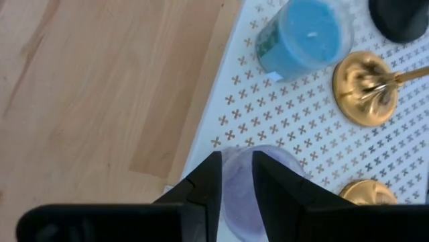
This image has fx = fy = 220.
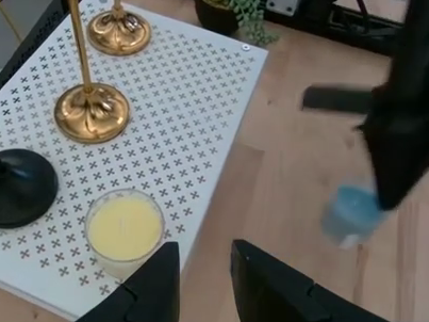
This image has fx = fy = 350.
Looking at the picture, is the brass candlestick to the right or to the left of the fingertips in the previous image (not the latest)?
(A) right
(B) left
A
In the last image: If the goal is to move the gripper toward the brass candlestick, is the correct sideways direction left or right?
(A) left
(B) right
A
